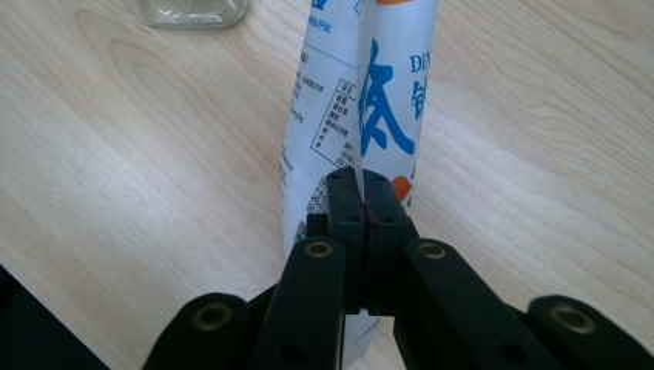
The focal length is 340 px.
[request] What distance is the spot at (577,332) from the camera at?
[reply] 2.1 in
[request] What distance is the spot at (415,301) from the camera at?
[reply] 2.6 in
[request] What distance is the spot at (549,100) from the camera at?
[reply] 8.3 in
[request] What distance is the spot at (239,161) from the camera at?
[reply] 7.9 in
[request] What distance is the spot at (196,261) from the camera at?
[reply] 7.7 in
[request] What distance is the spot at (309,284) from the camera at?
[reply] 2.4 in
